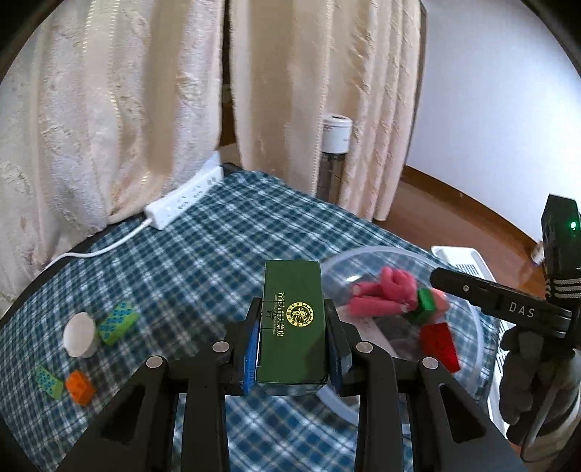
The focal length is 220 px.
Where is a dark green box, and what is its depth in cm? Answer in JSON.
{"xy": [291, 366], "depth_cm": 8.5}
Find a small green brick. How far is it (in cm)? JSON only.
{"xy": [122, 318], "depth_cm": 20.4}
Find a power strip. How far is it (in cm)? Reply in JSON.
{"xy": [164, 210], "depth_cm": 33.9}
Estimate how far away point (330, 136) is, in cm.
54.1
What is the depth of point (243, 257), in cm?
30.4
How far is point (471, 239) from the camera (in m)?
1.57
